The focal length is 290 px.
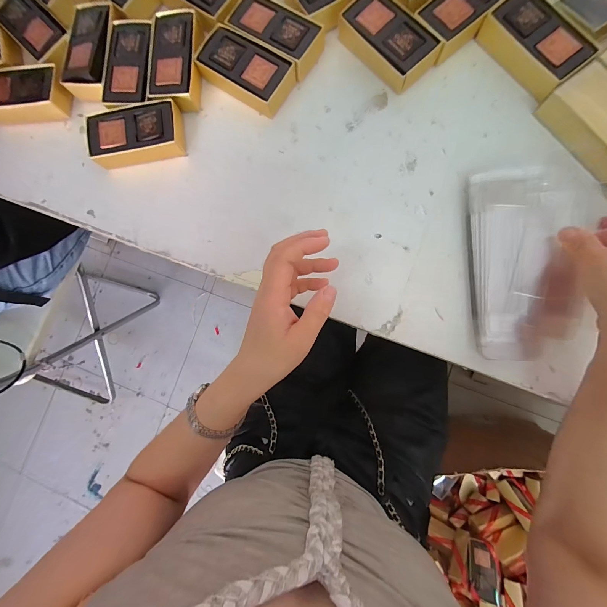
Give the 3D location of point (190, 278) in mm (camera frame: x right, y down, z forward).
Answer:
(-433, -95, 1106)

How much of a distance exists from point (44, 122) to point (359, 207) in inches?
17.11

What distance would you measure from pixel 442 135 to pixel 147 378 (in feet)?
3.83

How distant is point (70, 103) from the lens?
0.39 m

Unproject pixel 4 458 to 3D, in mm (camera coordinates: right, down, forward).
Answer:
(-1176, 609, 1108)

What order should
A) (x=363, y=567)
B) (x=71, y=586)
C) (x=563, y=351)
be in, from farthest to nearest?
(x=563, y=351), (x=363, y=567), (x=71, y=586)

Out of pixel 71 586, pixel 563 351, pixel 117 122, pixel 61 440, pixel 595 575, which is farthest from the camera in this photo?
pixel 61 440

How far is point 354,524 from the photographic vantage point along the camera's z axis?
0.25 metres

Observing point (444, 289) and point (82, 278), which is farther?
point (82, 278)

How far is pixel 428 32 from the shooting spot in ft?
1.12

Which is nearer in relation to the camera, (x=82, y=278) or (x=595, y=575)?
(x=595, y=575)

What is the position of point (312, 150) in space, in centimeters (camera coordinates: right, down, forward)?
(1.1, -19.2, 37.0)

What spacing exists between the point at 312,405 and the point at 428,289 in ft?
0.87

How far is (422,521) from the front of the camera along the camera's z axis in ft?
1.53

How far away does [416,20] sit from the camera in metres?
0.34

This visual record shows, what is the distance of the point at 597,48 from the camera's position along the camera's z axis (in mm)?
324

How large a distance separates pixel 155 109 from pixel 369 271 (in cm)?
32.3

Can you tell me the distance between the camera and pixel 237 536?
0.698 feet

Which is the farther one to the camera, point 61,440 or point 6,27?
point 61,440

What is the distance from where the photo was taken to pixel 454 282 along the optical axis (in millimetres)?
339

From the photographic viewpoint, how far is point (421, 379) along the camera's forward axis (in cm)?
48.2

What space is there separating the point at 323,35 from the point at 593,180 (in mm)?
350

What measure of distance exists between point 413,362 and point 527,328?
0.598ft
